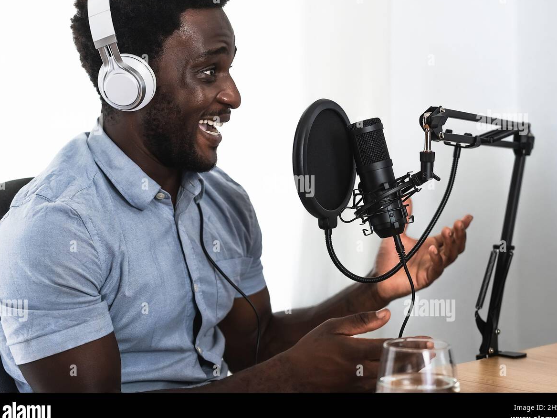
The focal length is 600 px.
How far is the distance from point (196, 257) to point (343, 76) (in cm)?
84

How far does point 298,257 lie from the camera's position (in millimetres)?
1678

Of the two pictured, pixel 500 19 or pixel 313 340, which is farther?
pixel 500 19

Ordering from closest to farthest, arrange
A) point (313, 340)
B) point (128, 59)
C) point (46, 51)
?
point (313, 340) → point (128, 59) → point (46, 51)

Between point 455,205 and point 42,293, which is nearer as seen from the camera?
point 42,293

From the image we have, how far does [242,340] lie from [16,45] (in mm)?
842

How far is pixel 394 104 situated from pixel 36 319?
122 cm

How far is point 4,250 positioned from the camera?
33.6 inches

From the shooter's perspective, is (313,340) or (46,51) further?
(46,51)

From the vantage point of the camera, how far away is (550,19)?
1.45m

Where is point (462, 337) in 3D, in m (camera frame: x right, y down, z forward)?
(0.51, 0.36, 1.66)

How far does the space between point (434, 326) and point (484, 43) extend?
78cm

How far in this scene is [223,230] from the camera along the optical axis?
1189mm

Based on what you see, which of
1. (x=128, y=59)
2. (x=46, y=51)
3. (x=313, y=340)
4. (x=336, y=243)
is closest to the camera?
(x=313, y=340)

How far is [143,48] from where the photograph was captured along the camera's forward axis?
100 centimetres

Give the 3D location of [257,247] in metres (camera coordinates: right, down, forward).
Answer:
(-0.04, 0.08, 1.28)

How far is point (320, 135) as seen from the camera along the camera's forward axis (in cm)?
77

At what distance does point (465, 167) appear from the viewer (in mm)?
1625

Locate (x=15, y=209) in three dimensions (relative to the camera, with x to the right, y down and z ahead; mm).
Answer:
(-391, 1, 901)

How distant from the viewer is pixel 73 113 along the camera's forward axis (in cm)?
144

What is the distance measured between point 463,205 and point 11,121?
3.81 ft

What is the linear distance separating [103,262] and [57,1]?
81 centimetres

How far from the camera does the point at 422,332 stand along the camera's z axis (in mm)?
1721
